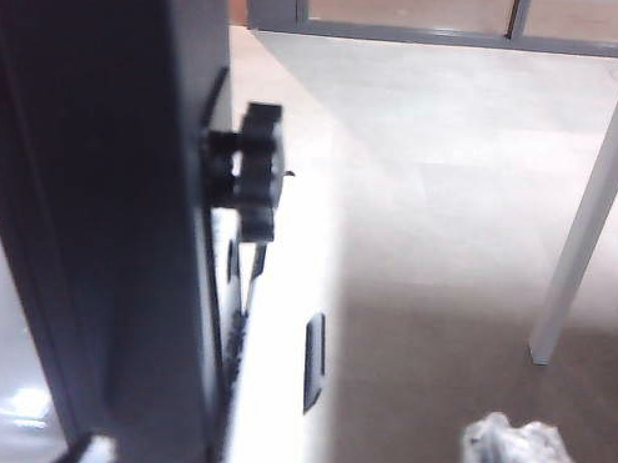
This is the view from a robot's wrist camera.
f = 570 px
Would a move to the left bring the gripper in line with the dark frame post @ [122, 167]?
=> Yes
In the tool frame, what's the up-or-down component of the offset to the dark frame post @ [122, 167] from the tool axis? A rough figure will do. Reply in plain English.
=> Go 5 centimetres up.
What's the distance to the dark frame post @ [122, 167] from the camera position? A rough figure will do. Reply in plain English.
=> Somewhere near 8 centimetres.
